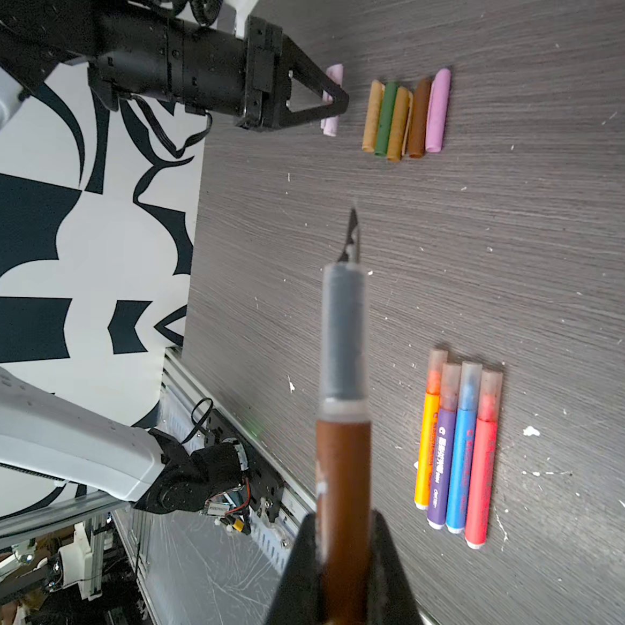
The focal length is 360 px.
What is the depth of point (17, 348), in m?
0.572
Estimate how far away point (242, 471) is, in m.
0.508
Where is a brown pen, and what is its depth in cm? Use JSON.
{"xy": [330, 485], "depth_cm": 7.2}
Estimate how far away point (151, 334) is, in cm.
70.9
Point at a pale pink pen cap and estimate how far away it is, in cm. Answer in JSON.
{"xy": [452, 369], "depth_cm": 29.4}
